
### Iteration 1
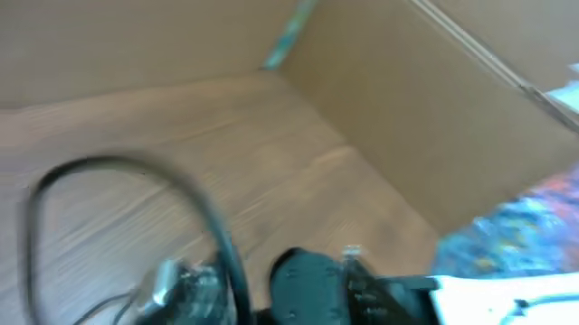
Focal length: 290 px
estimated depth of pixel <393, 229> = 83.0 centimetres
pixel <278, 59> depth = 105.4 centimetres
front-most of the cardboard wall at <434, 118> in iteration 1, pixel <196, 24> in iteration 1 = Pixel <196, 24> in iteration 1
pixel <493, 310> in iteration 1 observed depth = 23.5 centimetres

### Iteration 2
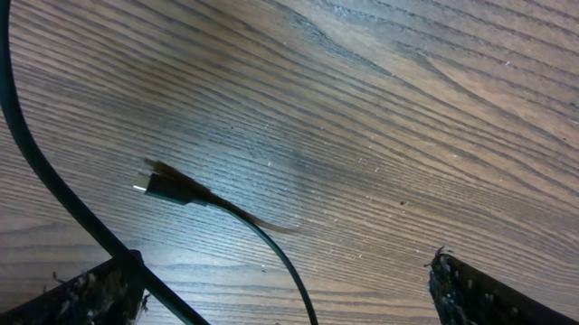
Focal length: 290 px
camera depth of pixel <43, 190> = 16.7 centimetres
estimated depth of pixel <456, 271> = 8.1 centimetres
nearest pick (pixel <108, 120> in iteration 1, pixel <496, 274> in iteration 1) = Pixel <108, 120> in iteration 1
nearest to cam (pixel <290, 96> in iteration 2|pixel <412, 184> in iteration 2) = Pixel <290, 96> in iteration 2
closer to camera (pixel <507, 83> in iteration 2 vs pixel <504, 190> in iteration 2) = Pixel <507, 83> in iteration 2
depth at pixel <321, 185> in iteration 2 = 18.0 centimetres
